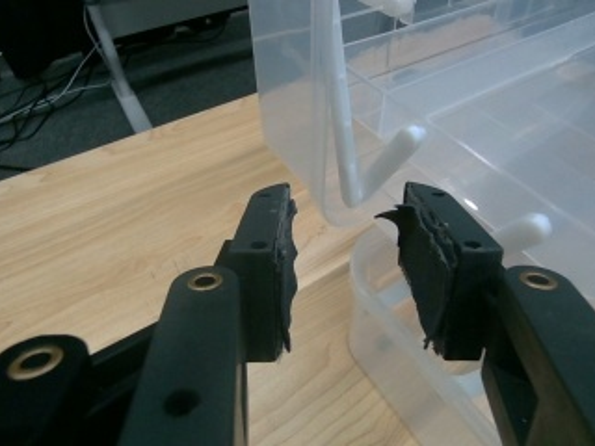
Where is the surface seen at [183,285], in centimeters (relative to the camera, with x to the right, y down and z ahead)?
(-2.0, 1.1, 7.3)

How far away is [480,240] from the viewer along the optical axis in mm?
80

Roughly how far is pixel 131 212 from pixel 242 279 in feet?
1.16

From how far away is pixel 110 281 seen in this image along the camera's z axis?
0.35 meters

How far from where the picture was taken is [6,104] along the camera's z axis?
1632 mm

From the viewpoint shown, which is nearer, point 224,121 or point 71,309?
point 71,309

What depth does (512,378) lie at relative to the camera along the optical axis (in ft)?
0.24

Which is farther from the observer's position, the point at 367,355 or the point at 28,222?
the point at 28,222

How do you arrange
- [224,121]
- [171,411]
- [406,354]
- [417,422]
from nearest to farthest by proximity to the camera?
[171,411], [406,354], [417,422], [224,121]

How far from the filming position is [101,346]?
1.020 ft

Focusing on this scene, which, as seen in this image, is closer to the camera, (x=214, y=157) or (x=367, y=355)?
(x=367, y=355)

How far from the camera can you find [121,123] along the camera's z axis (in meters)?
1.56

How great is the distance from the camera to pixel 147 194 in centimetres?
41.6

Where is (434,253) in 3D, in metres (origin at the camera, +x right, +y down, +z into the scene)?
(0.030, 0.007, 0.086)

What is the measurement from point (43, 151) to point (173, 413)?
1685mm

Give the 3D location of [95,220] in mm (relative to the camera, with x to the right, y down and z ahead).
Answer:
(-194, -3, 395)

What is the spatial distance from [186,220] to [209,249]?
0.147 ft

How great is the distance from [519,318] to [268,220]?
0.05m

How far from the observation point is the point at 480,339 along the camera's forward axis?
83 mm

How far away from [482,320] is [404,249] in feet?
0.10

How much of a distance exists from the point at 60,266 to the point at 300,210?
21.9 centimetres

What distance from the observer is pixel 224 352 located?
58 millimetres

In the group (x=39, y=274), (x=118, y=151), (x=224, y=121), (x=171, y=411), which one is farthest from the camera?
(x=224, y=121)
